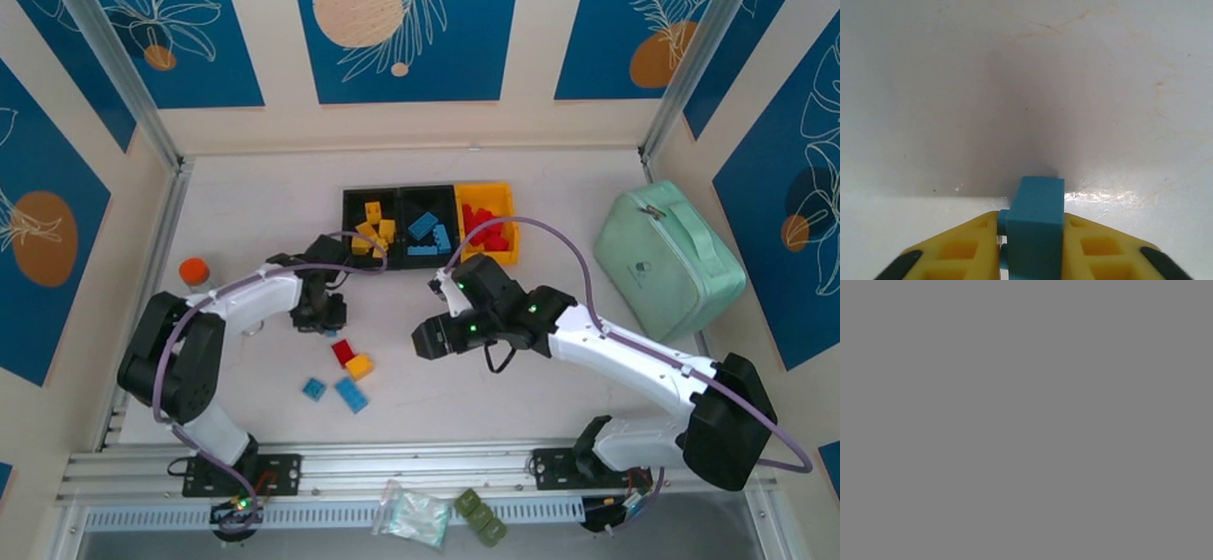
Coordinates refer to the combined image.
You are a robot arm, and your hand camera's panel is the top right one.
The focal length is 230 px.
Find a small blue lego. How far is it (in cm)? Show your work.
Pixel: (1036, 210)
Edge pixels: (998, 227), (1063, 229)
Size in the image = √((1063 − 998)² + (229 − 227)²) = 65 px
True size ≈ 2.3 cm
Distance = focal length × true size ÷ size in the image = 230 × 2.3 ÷ 65 = 8.1 cm
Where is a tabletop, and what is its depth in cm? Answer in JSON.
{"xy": [1026, 87], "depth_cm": 9.4}
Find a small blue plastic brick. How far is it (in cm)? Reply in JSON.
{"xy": [1035, 224], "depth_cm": 7.6}
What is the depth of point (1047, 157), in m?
0.103
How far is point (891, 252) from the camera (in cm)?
11.6
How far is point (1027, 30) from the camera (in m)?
0.088
